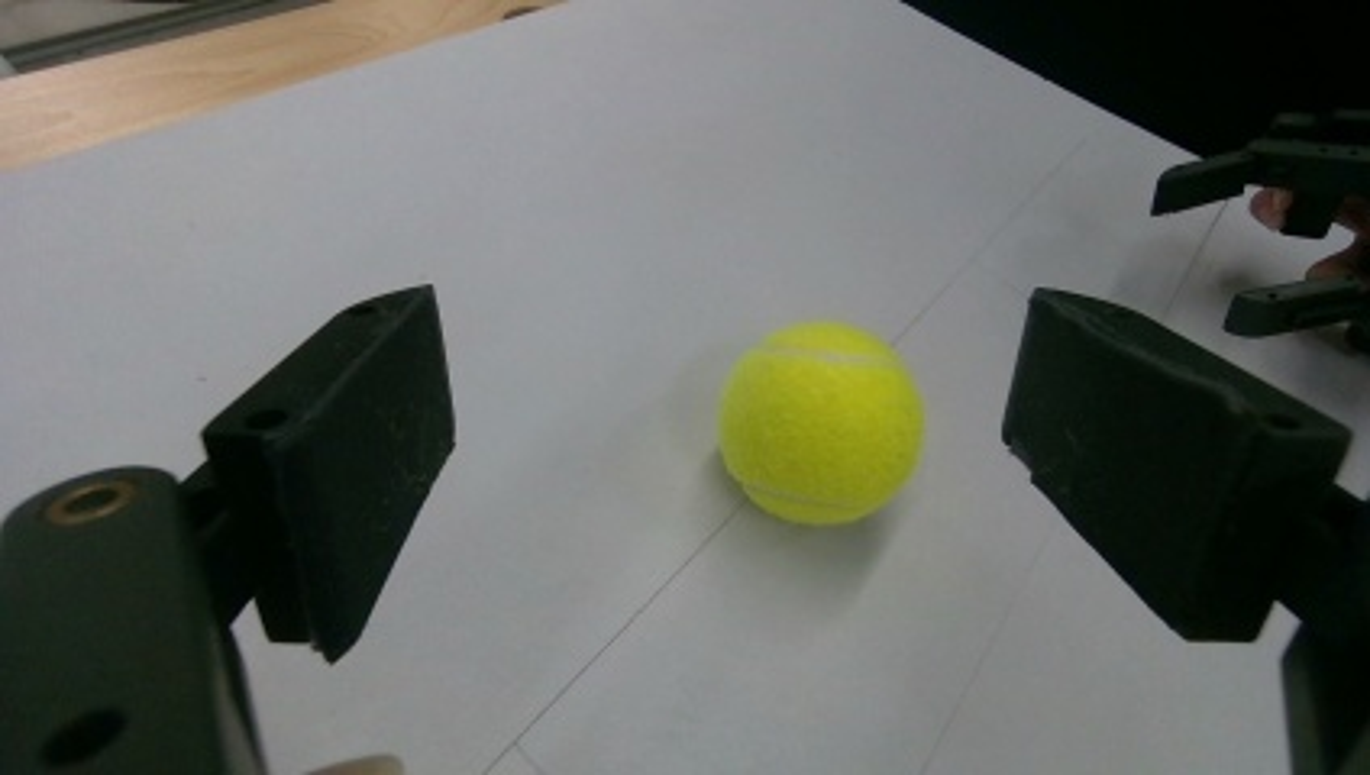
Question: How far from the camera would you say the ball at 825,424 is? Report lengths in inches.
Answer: Around 8.0 inches.

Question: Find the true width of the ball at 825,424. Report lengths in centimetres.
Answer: My estimate is 6.3 centimetres.

